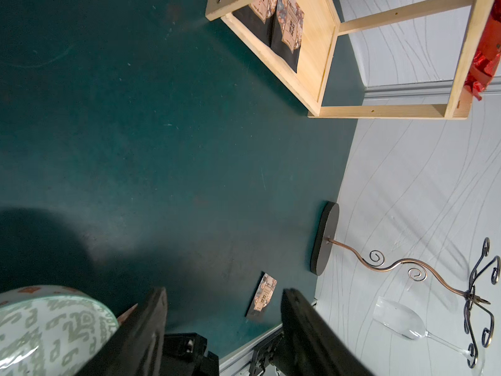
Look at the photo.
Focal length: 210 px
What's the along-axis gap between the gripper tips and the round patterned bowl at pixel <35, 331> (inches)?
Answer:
1.4 inches.
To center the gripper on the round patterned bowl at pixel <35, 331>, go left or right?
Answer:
Left.
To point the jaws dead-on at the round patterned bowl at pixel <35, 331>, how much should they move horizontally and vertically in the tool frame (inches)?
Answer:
Left by 5.8 inches; down by 3.2 inches.
